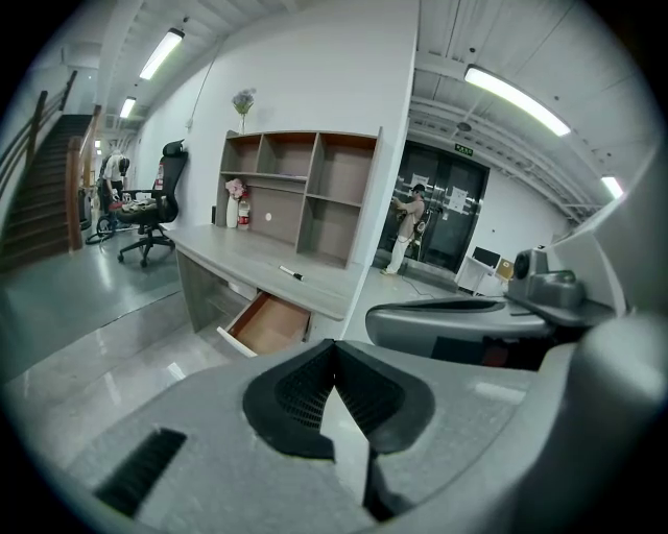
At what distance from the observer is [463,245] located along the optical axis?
2.82m

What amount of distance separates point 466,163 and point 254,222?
395.9cm

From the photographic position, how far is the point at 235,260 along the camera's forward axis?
521 mm

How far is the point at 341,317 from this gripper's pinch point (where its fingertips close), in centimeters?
27.9

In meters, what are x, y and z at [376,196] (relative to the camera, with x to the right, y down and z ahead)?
(0.194, -0.314, 0.680)

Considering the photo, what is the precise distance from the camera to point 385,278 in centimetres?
258.4

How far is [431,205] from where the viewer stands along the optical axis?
2849mm

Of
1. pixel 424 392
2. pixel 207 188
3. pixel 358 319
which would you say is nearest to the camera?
pixel 424 392

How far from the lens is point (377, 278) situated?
2498 millimetres

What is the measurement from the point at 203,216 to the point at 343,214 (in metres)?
1.25

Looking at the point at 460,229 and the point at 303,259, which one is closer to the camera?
the point at 303,259

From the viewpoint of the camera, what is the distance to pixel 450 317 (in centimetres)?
6.7

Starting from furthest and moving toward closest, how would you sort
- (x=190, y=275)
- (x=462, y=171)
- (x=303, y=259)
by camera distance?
(x=462, y=171) > (x=190, y=275) > (x=303, y=259)

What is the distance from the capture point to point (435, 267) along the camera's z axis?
10.081ft

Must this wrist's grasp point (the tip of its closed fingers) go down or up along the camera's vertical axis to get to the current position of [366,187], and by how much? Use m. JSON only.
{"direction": "up", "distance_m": 0.351}

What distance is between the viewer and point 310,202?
70.3 cm

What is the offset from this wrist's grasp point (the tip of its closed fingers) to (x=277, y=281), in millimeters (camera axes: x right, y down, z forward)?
(-183, -3, 356)

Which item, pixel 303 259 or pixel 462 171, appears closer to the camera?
pixel 303 259

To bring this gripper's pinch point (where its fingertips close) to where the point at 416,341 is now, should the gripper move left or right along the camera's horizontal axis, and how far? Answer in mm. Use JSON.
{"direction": "right", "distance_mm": 37}

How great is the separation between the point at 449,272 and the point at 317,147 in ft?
11.87

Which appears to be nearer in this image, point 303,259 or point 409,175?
point 303,259

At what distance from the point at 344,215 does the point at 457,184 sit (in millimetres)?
3370

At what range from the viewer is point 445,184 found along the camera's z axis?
262.8 cm

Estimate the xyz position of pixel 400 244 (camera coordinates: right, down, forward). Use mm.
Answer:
(1110, -338, 2522)

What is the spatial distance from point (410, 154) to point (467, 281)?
294.3 cm

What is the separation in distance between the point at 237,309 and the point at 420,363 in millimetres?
1045

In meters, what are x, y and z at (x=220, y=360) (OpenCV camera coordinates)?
(-0.706, 0.599, 0.767)
